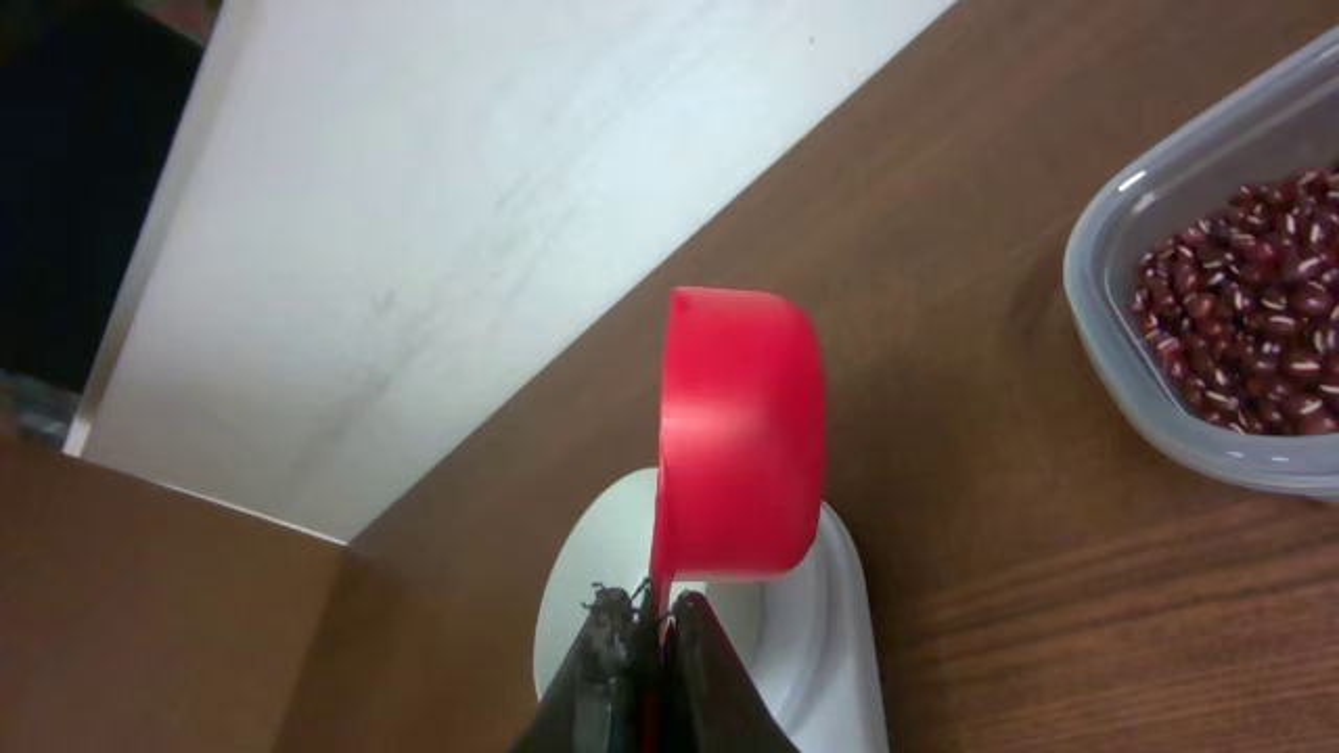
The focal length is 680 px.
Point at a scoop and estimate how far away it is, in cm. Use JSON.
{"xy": [741, 383], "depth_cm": 9.5}
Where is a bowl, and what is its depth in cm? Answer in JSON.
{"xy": [1262, 137], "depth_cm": 19.6}
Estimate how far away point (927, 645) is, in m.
0.268
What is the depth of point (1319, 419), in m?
0.160
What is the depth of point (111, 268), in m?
0.926
